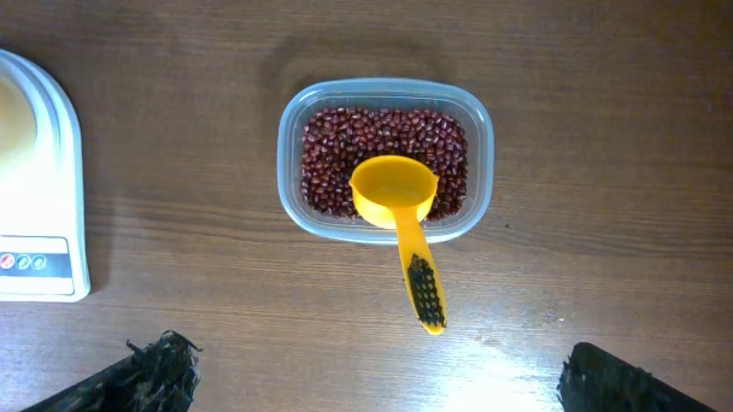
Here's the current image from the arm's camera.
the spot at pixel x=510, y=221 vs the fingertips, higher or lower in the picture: higher
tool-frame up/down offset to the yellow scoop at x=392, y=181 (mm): down: 28
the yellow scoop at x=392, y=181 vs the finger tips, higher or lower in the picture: higher
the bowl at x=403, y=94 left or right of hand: right
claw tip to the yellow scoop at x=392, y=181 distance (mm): 211
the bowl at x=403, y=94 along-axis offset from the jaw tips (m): 0.24
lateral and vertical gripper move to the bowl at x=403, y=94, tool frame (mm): right: 14; up: 32
